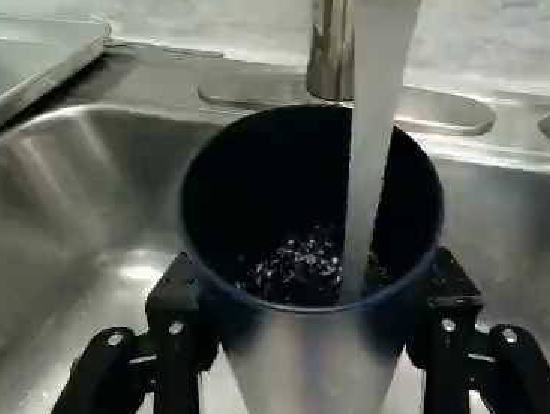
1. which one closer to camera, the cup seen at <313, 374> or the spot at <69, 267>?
Pretty sure it's the cup seen at <313, 374>.
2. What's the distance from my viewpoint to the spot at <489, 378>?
I'd estimate 113 mm.
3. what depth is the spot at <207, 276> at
96 mm, roughly.
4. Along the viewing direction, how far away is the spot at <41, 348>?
Approximately 382 mm.
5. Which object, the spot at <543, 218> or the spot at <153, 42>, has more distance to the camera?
The spot at <153, 42> sits farther back.
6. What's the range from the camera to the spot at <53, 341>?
Depth: 389 mm.
